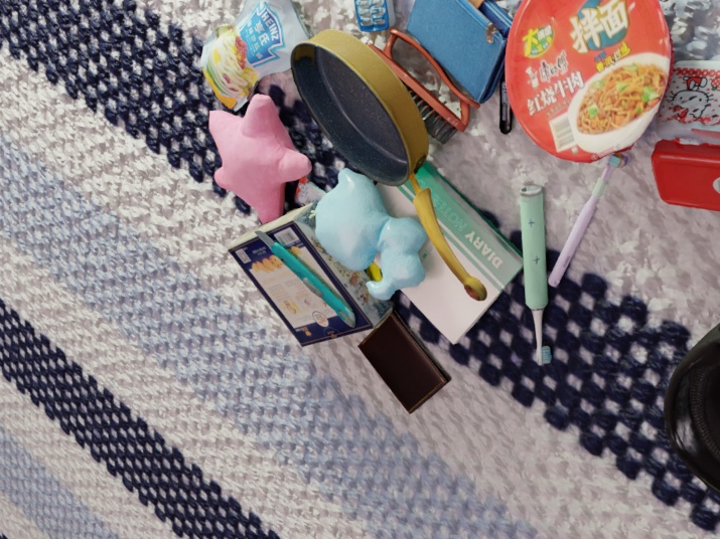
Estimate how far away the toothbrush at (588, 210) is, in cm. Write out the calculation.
Edge pixels: (622, 152), (548, 283)
Physical span across the line of sight ≈ 16.5 cm
Apparent span = √((622 - 548)² + (283 - 152)²) = 150 px
Focal length ≈ 920 px
Depth = focal length × physical span / apparent span = 920 × 16.5 / 150 = 101.2 cm
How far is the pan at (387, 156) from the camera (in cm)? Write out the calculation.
Edge pixels: (300, 43), (485, 300)
Physical span across the line of sight ≈ 35.9 cm
Apparent span = √((485 - 300)² + (300 - 43)²) = 317 px
Depth = focal length × physical span / apparent span = 920 × 35.9 / 317 = 104.2 cm
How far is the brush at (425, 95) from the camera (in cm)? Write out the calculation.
Edge pixels: (390, 28), (461, 132)
Physical span across the line of sight ≈ 14.3 cm
Apparent span = √((461 - 390)² + (132 - 28)²) = 126 px
Depth = focal length × physical span / apparent span = 920 × 14.3 / 126 = 104.4 cm
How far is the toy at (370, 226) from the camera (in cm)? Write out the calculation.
Edge pixels: (327, 192), (421, 282)
Physical span across the line of sight ≈ 16.0 cm
Apparent span = √((421 - 327)² + (282 - 192)²) = 130 px
Depth = focal length × physical span / apparent span = 920 × 16.0 / 130 = 113.2 cm
